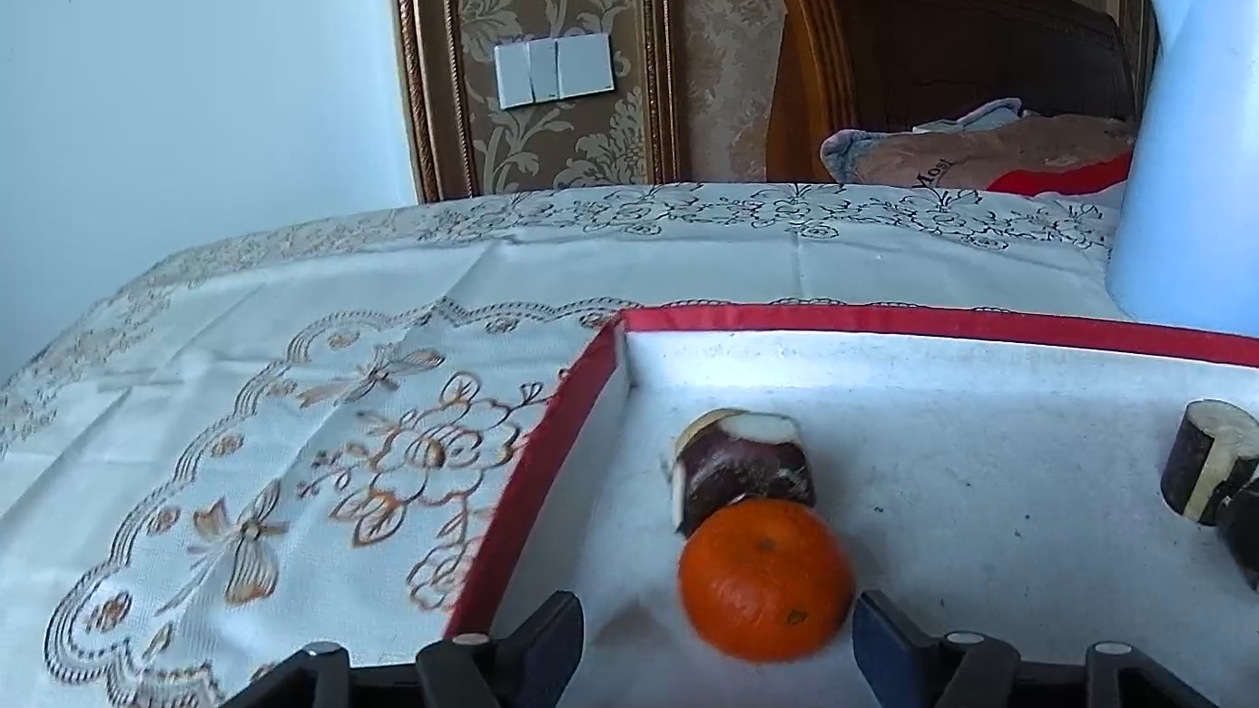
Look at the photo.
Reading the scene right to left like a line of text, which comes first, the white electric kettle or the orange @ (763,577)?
the white electric kettle

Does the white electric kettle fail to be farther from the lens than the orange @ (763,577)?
no

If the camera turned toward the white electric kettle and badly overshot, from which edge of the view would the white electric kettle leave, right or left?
left

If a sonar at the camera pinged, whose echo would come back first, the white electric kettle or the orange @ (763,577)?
the orange

